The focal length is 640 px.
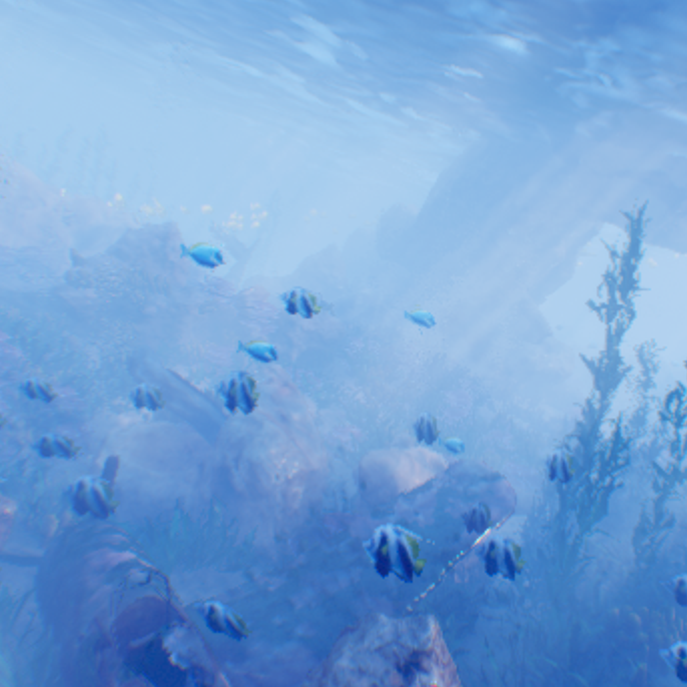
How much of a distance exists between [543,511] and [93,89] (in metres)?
70.1

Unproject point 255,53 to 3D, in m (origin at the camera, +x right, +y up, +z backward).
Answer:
(-3.79, 13.35, -29.64)

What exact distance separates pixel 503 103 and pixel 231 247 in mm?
18298

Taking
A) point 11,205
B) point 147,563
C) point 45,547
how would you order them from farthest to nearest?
point 11,205 → point 45,547 → point 147,563

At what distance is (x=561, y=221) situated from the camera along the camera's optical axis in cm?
2982

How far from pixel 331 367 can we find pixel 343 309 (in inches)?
473

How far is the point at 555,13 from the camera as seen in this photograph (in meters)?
14.6

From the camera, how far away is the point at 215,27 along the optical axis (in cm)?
2711

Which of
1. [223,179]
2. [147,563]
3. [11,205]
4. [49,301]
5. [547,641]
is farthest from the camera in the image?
[223,179]

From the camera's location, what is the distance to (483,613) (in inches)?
471

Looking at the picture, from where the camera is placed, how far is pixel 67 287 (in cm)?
2171

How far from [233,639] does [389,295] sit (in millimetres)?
28647

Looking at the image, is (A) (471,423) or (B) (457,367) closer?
(A) (471,423)

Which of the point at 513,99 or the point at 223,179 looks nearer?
the point at 513,99

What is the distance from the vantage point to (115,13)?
30539mm

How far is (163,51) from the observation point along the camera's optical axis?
1434 inches

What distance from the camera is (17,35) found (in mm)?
47807

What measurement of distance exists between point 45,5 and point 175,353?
2301 centimetres

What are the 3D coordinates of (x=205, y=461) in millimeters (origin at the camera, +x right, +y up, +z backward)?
(-2739, -2423, -14326)

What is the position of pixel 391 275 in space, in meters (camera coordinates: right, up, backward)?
(3.15, 4.21, -38.48)

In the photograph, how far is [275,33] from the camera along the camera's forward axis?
24978 mm

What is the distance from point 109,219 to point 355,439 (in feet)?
61.0

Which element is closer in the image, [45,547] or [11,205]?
[45,547]
